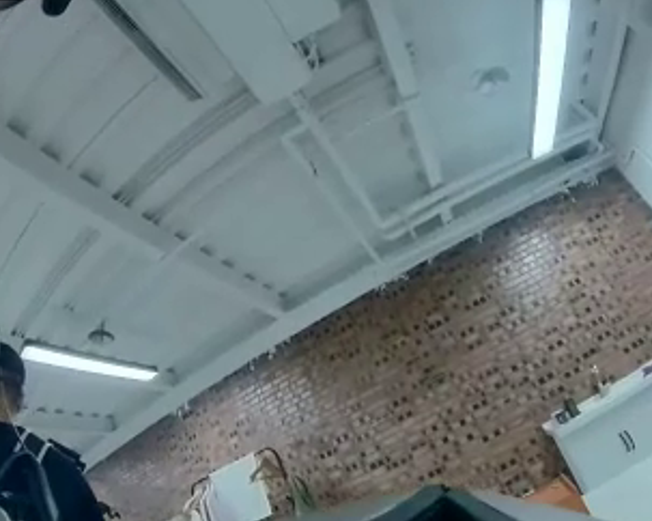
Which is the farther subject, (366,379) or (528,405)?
(366,379)

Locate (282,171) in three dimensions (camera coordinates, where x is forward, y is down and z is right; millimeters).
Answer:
(2256, -582, -291)

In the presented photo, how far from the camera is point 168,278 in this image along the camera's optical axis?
2677 mm

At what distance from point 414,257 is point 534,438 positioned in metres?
1.733

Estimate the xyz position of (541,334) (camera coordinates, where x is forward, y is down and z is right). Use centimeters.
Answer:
(195.3, 50.4, 153.4)

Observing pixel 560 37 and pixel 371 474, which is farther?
pixel 371 474

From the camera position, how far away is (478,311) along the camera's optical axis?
2.280m

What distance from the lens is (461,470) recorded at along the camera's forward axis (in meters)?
1.828

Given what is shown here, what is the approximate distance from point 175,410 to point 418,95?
3724 mm

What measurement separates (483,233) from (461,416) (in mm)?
1543

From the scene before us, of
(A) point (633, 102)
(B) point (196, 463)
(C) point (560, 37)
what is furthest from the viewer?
(B) point (196, 463)

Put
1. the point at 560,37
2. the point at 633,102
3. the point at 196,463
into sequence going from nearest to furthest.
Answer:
the point at 560,37, the point at 633,102, the point at 196,463

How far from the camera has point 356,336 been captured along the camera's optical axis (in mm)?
2717

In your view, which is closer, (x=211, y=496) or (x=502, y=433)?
(x=502, y=433)

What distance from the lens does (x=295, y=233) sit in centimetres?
273.7

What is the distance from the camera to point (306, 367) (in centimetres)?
284.1

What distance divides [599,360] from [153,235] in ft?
10.353

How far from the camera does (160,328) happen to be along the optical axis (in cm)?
307.8

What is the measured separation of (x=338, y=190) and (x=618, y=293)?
2.277 meters

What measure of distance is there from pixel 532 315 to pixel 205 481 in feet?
9.706

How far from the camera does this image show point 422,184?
2.625 m

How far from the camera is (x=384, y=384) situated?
2.411m

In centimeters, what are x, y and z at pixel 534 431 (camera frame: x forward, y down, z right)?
(168.1, 115.9, 136.7)
